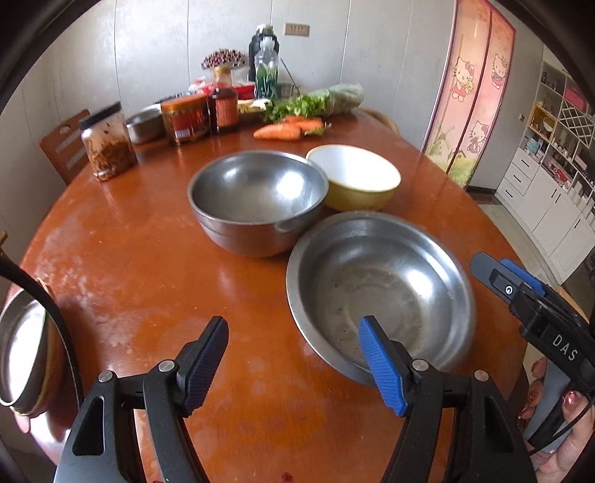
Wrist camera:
Which of these two is further from the camera: point (x=343, y=393), the wide shallow steel bowl @ (x=379, y=290)?
The wide shallow steel bowl @ (x=379, y=290)
Guess how far the deeper steel bowl @ (x=257, y=197) is from the lens. In cm, please.
21.5 centimetres
Range to the brown table @ (x=149, y=260) (cm)?
19.7 centimetres
The brown table @ (x=149, y=260) to point (x=343, y=393), how far (cm)?
21.1 centimetres
Point (x=248, y=88): how much farther than point (x=181, y=221) (cm)?
30.3 centimetres
Which is farther away in this picture, point (x=279, y=259) or point (x=468, y=187)?
Point (x=468, y=187)
